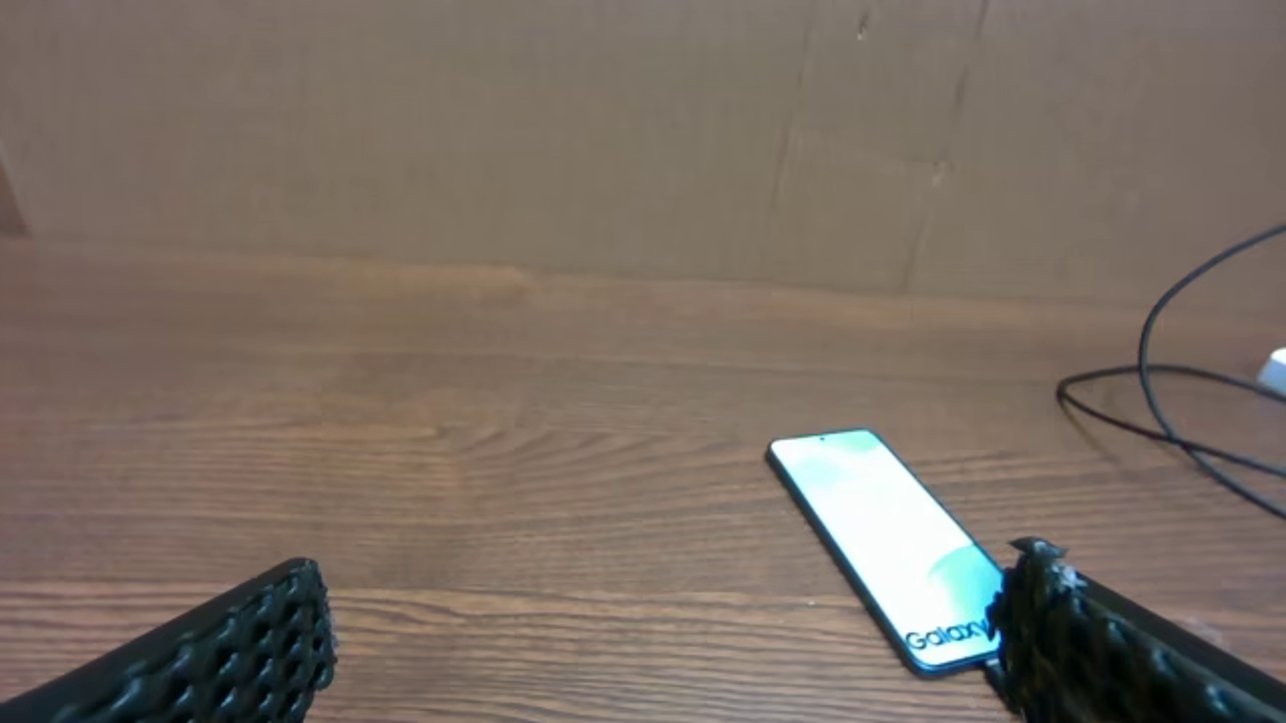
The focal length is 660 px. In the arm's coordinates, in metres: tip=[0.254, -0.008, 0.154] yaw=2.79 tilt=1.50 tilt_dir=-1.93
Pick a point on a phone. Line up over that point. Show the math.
Phone: pixel (921, 573)
Going straight down, the gripper lands: below the image
Error right in the image ~ 0.152 m
Error up in the image ~ 0.156 m
Image right, in the arm's axes = (cos(yaw), sin(yaw)) = (cos(2.79), sin(2.79)) = (-0.939, 0.344)
Image up, in the arm's axes = (-sin(yaw), cos(yaw)) = (-0.344, -0.939)
Move = error right * image right + error up * image up = 0.152 * (-0.939, 0.344) + 0.156 * (-0.344, -0.939) = (-0.196, -0.094) m
Target = tip + move = (0.254, -0.008) + (-0.196, -0.094) = (0.058, -0.102) m
Length of the move = sqrt((-0.196)**2 + (-0.094)**2) = 0.217 m
Lined up already (within 0.02 m)? 0.217 >= 0.02, so no
